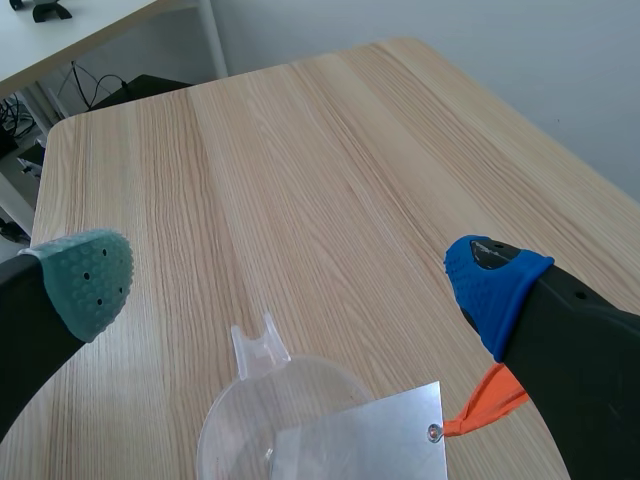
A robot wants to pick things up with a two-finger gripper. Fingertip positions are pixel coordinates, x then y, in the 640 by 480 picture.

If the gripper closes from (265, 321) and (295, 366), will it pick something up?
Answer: No

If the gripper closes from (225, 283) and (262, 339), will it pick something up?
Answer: No

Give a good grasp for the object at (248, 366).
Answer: [[231, 340], [257, 389]]

